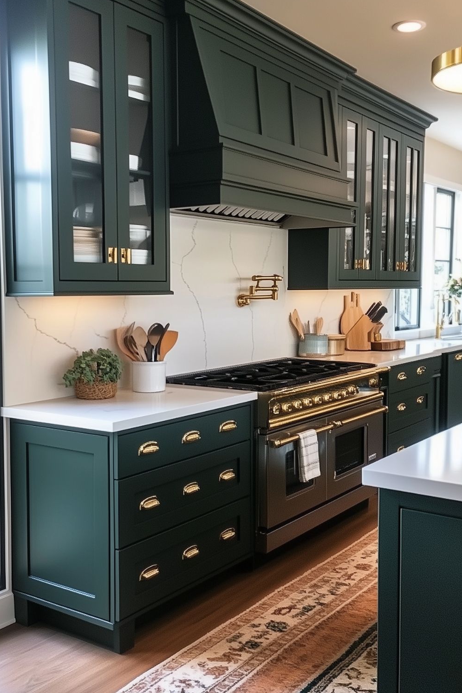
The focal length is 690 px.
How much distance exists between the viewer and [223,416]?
3.07 metres

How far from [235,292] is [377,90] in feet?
5.97

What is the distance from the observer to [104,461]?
257 cm

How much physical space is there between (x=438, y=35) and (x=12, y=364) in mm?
2768

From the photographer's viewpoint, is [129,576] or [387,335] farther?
[387,335]

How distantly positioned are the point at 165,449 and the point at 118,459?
0.83ft

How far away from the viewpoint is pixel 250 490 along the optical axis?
3285mm

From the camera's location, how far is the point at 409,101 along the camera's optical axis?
4989mm

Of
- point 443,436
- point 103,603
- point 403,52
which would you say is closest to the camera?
point 443,436

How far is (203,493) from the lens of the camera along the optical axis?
298 centimetres

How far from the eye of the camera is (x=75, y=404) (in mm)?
2871

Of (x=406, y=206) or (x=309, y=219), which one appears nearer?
(x=309, y=219)

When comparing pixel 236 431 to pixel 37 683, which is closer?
pixel 37 683

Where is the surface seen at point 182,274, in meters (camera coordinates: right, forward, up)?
(-0.26, 3.67, 0.38)

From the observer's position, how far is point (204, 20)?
124 inches

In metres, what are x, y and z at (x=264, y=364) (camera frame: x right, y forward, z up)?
(0.20, 4.19, -0.11)

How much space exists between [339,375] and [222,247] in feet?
3.21

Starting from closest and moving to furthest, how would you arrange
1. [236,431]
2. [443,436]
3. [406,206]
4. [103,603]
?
[443,436], [103,603], [236,431], [406,206]

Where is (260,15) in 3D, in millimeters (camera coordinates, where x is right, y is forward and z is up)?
(146, 3367, 1623)

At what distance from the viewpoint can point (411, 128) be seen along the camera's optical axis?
534 centimetres

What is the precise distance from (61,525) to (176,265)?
1487mm

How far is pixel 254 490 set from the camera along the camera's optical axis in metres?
3.31

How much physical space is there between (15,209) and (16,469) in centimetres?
105
